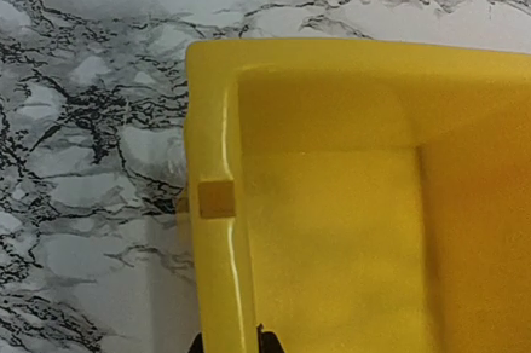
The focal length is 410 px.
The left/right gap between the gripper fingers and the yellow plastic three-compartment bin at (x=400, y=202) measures 2.8 in to the right.
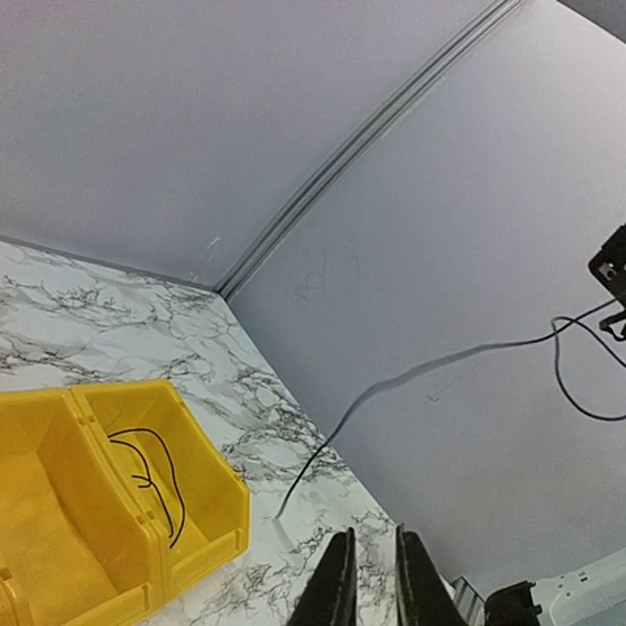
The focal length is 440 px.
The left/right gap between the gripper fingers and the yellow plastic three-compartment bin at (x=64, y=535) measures 9.5 in to the left.
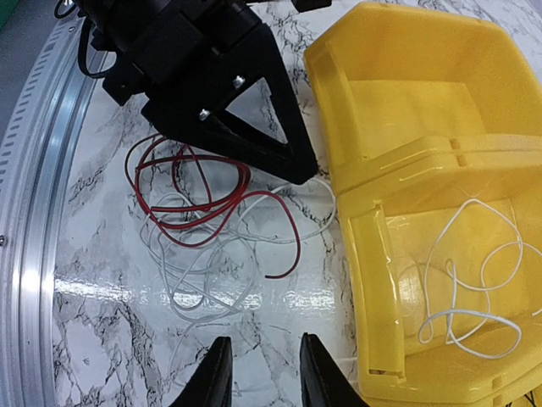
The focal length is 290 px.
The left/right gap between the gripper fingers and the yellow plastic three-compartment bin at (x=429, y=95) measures 5.9 in to the right.
